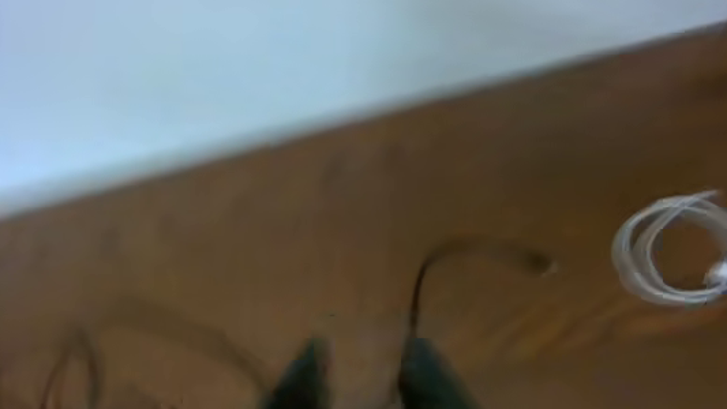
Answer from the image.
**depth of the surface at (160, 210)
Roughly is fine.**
634 millimetres.

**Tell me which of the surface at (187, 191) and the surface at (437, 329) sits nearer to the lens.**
The surface at (437, 329).

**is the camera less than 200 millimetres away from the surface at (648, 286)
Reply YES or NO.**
NO.

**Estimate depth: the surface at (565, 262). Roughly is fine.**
496 millimetres.

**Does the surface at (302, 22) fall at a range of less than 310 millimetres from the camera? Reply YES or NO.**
NO.

